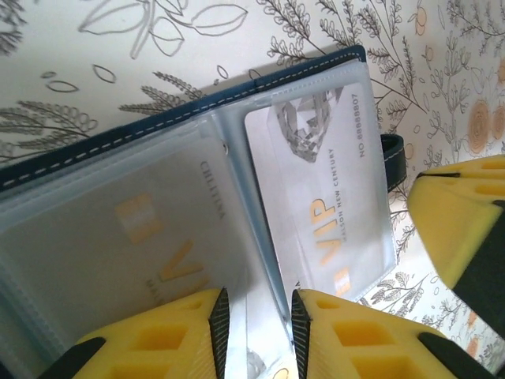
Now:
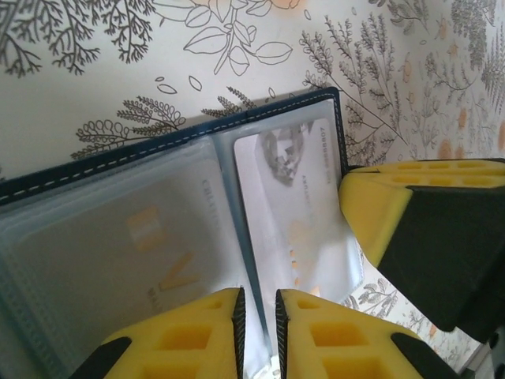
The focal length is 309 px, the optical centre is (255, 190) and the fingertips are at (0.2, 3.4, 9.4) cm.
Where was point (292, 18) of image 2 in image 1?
out of view
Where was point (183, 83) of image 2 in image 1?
[86, 76]
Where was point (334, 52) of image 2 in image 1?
[310, 8]
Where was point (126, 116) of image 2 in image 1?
[6, 129]
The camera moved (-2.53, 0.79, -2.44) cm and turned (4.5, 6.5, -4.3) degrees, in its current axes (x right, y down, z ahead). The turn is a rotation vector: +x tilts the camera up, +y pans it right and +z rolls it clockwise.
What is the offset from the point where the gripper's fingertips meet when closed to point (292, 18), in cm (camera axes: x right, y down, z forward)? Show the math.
Same point in image 1: out of view, so can't triangulate
Depth by eye ≈ 12.5 cm
Right of the camera = (x - centre x) × depth / focal length = (292 - 255) × 12.5 / 309 = 1.5 cm
Down from the camera = (y - centre y) × depth / focal length = (18 - 190) × 12.5 / 309 = -7.0 cm
From the fingertips = (right, down, depth) - fingertips = (1.5, -7.0, 12.5) - (0.2, 3.4, 9.4) = (1.3, -10.4, 3.1) cm
Between the fingers? no
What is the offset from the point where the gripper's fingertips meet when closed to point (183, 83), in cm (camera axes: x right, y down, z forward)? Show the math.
Same point in image 1: (86, 76)
Lens distortion: small
Corrected for the turn = (86, 76) rotated by (-4.5, -6.5, 4.3) degrees = (52, 82)
Parallax in x = 52 - 183 = -131 px
Pixels from centre = 52 - 255 = -203 px
Depth = (focal length × move right - pixels from centre × move ahead) / parallax = (309 × (-2.53) - (-203) × (-2.44)) / (-131) = (-781.77 - 495.32) / (-131) = -1277.09 / (-131) = 9.7 cm
Right of the camera = (x - centre x) × depth / focal length = (183 - 255) × 9.7 / 309 = -2.3 cm
Down from the camera = (y - centre y) × depth / focal length = (83 - 190) × 9.7 / 309 = -3.4 cm
From the fingertips = (right, down, depth) - fingertips = (-2.3, -3.4, 9.7) - (0.2, 3.4, 9.4) = (-2.5, -6.8, 0.3) cm
Between the fingers? no
